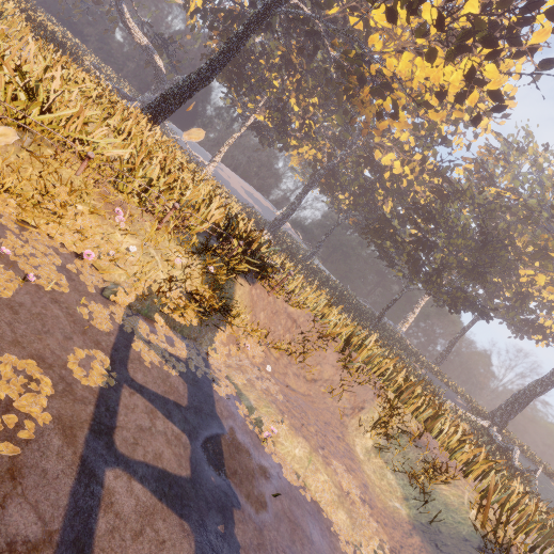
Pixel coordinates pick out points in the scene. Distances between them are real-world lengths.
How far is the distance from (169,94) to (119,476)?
1842 centimetres

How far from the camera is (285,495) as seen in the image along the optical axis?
225 inches

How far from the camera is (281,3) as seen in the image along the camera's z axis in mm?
17407

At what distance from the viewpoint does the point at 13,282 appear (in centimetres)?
441

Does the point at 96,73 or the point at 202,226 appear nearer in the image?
the point at 202,226

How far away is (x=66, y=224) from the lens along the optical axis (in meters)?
6.23

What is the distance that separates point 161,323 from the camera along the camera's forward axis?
269 inches

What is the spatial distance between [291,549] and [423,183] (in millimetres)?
44781

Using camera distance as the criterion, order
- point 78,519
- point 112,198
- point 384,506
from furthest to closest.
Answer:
point 384,506 > point 112,198 > point 78,519

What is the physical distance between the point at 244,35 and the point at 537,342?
46.2 meters

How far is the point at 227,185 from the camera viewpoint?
71044mm

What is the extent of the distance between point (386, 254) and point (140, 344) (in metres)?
35.1

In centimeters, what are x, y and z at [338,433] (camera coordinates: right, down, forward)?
(162, 411, 942)

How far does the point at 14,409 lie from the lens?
3.20 m

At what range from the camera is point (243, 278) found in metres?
9.75

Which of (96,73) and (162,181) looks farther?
(96,73)

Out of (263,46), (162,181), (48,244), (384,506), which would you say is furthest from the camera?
(263,46)

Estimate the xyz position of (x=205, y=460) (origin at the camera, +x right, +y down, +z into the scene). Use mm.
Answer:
(-978, 2462, 4808)

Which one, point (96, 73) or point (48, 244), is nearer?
point (48, 244)

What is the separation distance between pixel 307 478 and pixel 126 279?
199 inches

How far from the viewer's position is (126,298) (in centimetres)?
629

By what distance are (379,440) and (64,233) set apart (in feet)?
31.2

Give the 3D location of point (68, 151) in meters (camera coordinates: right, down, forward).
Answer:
(-4.41, -2.69, 6.97)
